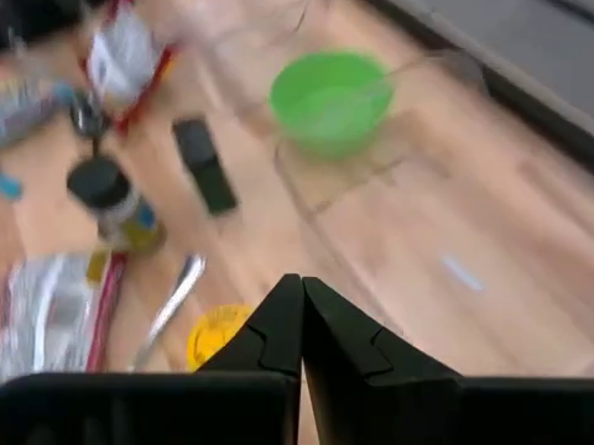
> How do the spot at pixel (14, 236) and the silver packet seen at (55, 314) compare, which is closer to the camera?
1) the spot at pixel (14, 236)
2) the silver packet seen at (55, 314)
2
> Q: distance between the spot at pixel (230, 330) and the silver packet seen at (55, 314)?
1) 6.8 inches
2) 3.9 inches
1
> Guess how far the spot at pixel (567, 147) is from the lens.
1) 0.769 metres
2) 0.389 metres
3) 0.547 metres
2
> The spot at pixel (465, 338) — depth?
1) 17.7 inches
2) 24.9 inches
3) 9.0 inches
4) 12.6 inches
4
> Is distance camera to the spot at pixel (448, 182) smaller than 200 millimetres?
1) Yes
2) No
2
